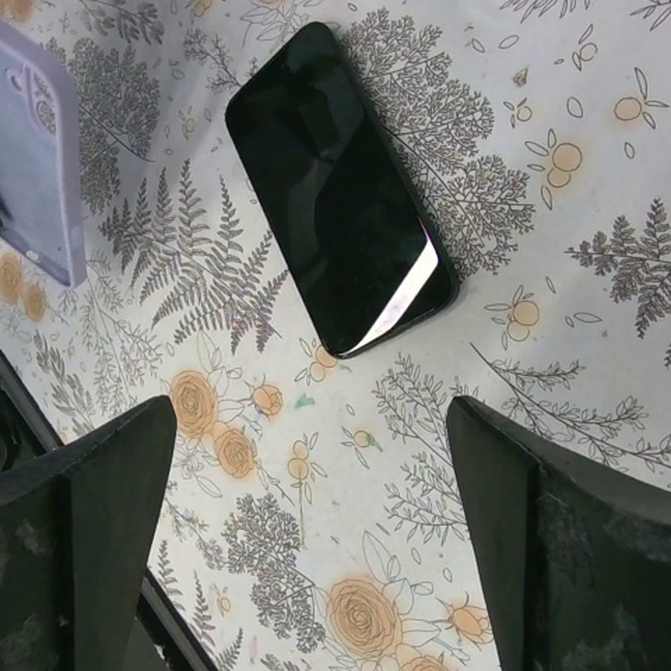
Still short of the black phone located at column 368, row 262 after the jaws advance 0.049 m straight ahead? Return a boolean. true
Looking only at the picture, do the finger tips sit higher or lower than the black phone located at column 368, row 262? lower
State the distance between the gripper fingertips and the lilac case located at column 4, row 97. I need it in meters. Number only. 0.201
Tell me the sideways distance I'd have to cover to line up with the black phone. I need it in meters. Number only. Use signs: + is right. +0.027
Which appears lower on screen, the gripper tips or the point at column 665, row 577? the point at column 665, row 577
